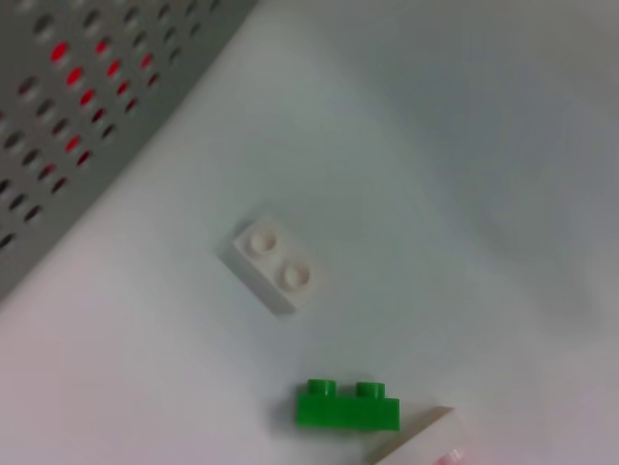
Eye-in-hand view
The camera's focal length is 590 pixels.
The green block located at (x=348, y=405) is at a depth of 18.2 cm.
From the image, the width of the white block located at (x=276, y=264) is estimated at 2.3 cm.
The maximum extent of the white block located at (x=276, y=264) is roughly 3.3 cm.
